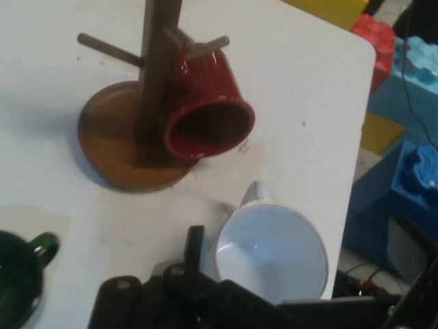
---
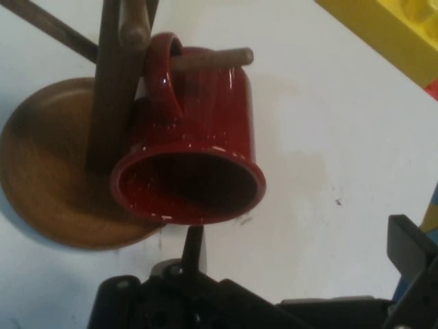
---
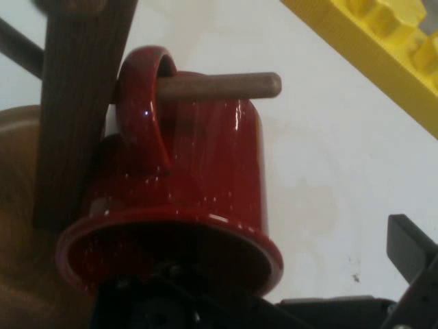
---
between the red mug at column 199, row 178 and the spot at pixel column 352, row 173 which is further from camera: the spot at pixel column 352, row 173
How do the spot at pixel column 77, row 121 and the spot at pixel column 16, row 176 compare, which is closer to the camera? the spot at pixel column 77, row 121
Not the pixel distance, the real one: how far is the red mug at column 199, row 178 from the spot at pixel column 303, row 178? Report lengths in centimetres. 21.3cm
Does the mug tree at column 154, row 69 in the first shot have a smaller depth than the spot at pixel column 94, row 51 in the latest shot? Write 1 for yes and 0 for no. 0
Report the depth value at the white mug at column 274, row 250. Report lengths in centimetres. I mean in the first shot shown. 44.1cm
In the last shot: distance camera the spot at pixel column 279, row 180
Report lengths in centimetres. 35.4cm
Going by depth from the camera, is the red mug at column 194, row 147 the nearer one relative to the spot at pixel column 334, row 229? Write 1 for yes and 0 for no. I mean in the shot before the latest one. 1
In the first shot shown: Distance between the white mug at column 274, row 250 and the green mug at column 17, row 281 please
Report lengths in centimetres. 25.1cm
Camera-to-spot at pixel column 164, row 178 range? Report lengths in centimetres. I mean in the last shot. 16.6cm
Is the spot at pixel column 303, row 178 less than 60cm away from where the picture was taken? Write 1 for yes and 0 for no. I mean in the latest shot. 1
